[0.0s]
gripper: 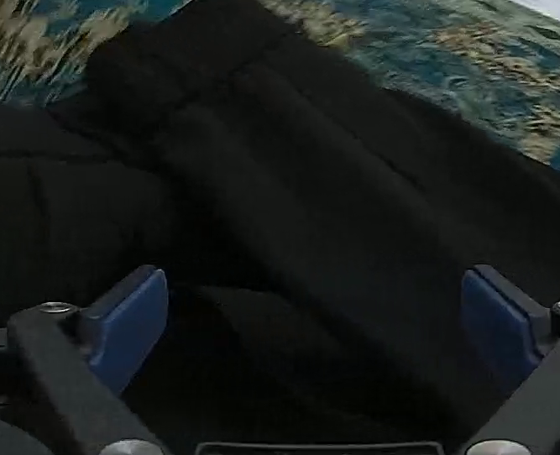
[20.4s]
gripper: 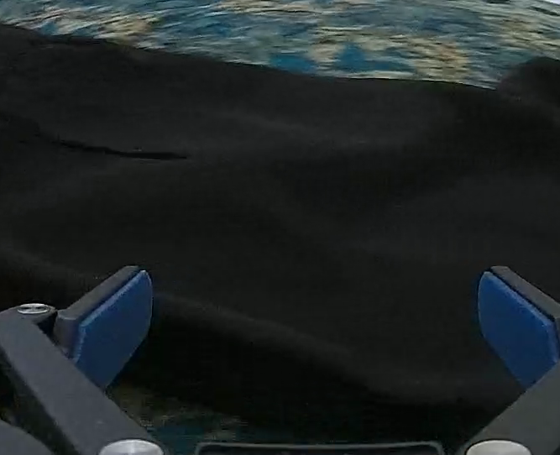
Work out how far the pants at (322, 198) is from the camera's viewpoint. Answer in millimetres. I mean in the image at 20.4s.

243 mm

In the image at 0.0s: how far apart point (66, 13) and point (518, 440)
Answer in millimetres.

328 mm

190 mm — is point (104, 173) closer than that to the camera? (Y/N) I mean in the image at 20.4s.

N

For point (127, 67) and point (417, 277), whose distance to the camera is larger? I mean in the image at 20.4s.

Point (127, 67)

